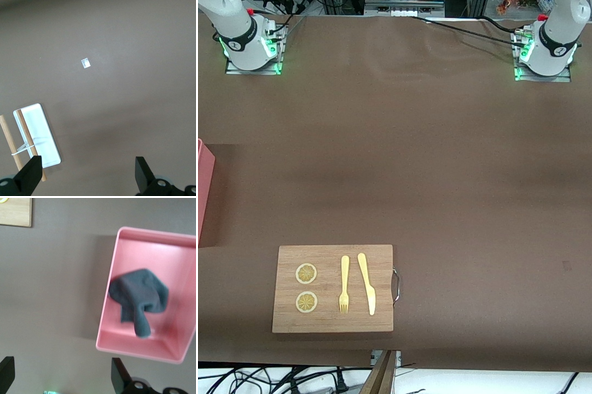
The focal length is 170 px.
State the up/down offset of the cloth at (x=140, y=296) from the gripper's pointing line in the gripper's own frame. Don't use digits.
up: four centimetres
Can you confirm the cloth at (x=140, y=296) lies to the right of the end effector? Return a boolean.
true
depth from camera for the cloth at (x=140, y=296)
Don't use digits.
forty-four centimetres
